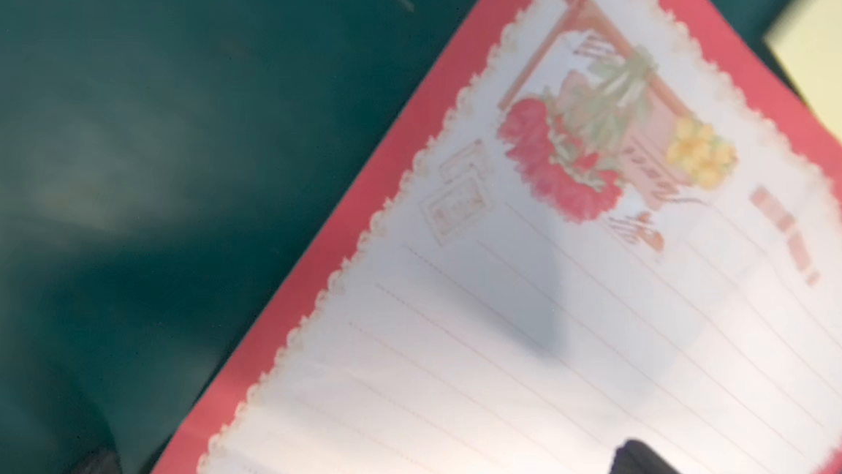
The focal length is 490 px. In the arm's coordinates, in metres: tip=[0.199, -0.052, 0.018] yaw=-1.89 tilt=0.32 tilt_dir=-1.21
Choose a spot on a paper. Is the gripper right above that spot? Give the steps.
Paper: pixel (599, 260)
Going straight down, the gripper lands at: (352, 406)
Error right in the picture ~ 0.057 m
Error up in the picture ~ 0.026 m
Picture right, in the arm's axes = (cos(yaw), sin(yaw)) = (cos(-1.89), sin(-1.89)) = (-0.314, -0.949)
Picture up, in the arm's axes = (-sin(yaw), cos(yaw)) = (0.949, -0.314)
Move = error right * picture right + error up * picture up = 0.057 * (-0.314, -0.949) + 0.026 * (0.949, -0.314) = (0.007, -0.062) m
Target = tip + move = (0.199, -0.052) + (0.007, -0.062) = (0.206, -0.114) m
Length of the move = sqrt(0.007**2 + (-0.062)**2) = 0.062 m
Lined up (within 0.02 m)? 0.062 >= 0.02, so no
